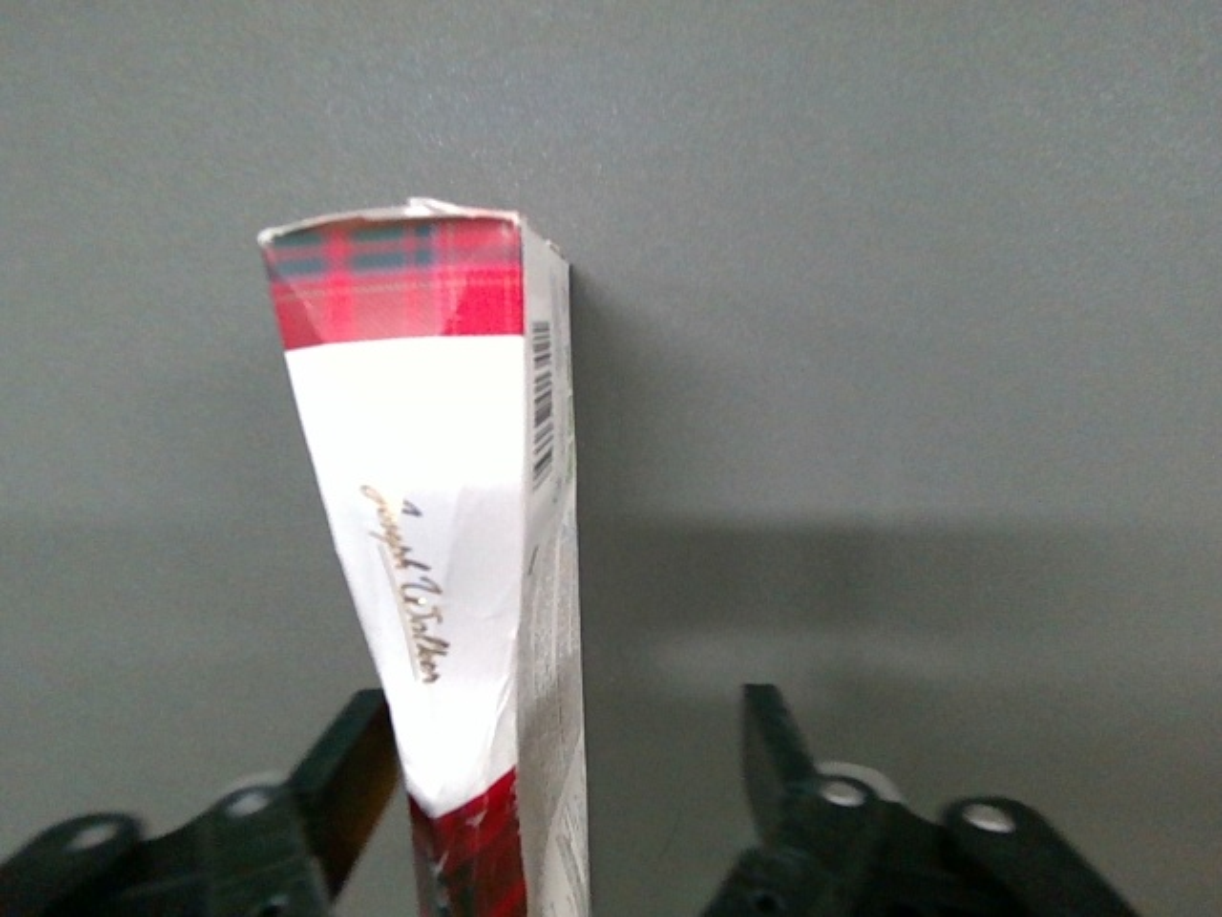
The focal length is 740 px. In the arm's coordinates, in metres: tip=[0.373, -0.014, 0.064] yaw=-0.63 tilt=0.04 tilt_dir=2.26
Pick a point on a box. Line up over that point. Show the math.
Box: pixel (449, 572)
Going straight down, the gripper lands at: (561, 705)
Error right in the image ≈ -0.010 m
Error up in the image ≈ 0.046 m
Image right, in the arm's axes = (cos(yaw), sin(yaw)) = (cos(-0.63), sin(-0.63)) = (0.808, -0.589)
Image up, in the arm's axes = (-sin(yaw), cos(yaw)) = (0.589, 0.808)
Move = error right · image right + error up · image up = -0.010 · (0.808, -0.589) + 0.046 · (0.589, 0.808) = (0.019, 0.043) m
Target = tip + move = (0.373, -0.014) + (0.019, 0.043) = (0.392, 0.029) m
Distance to move = √(0.019² + 0.043²) = 0.047 m
Lined up already (within 0.02 m)? 0.047 ≥ 0.02, so no
